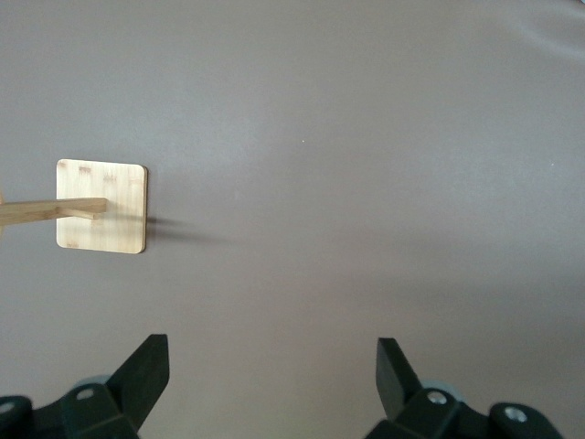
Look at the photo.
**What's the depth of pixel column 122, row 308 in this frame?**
Approximately 66.1 centimeters

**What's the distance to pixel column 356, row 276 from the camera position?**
Approximately 64.0 centimeters

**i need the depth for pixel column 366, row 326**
Approximately 64.9 centimeters

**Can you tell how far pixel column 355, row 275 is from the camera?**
Approximately 64.0 centimeters

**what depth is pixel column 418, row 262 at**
Approximately 63.3 centimeters

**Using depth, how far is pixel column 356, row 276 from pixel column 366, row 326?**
Approximately 9.5 centimeters

